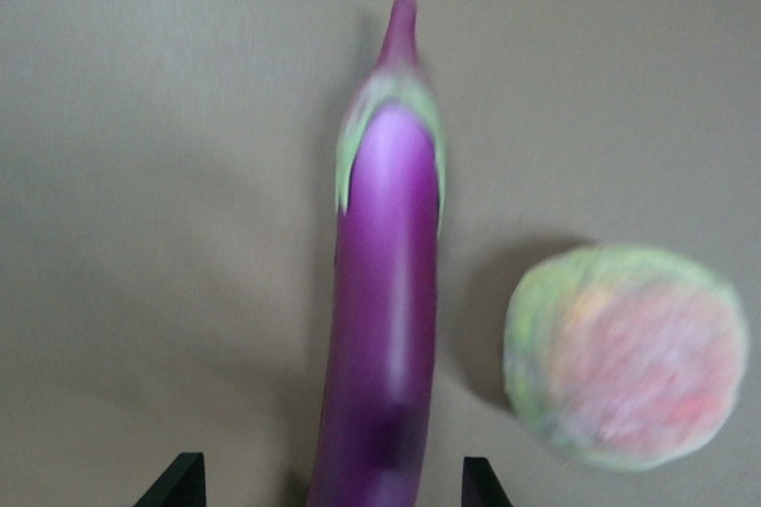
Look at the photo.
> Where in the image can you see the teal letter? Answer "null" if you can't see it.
null
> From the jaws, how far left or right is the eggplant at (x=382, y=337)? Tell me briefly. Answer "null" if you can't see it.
Best guess: 1.6 centimetres right.
